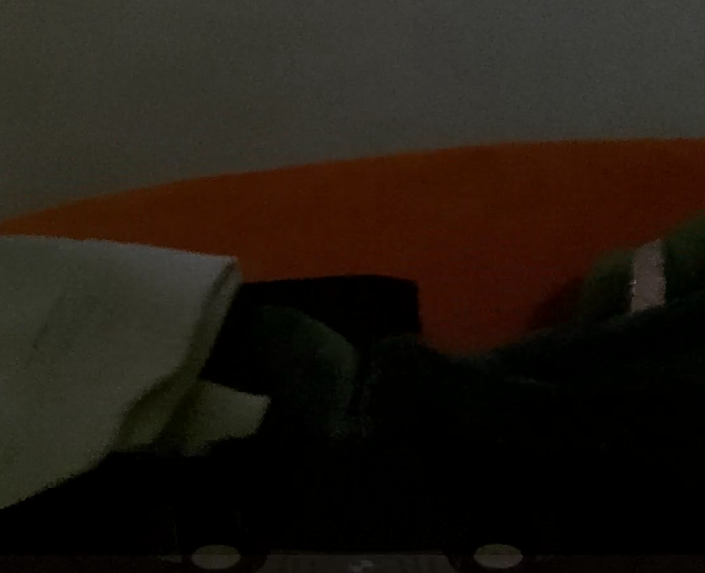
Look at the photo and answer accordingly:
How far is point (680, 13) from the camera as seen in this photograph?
45.3 cm

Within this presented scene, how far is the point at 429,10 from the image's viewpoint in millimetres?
483

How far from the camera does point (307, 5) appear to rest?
0.483 metres

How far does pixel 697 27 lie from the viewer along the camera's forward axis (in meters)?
0.460

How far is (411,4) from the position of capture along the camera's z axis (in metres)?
0.479

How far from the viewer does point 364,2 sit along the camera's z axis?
1.576ft

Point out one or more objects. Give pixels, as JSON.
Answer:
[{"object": "pale folded cloth", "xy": [20, 346]}, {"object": "plain pale wall", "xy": [356, 30]}, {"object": "dark garment", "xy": [485, 417]}]

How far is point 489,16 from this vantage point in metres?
0.483
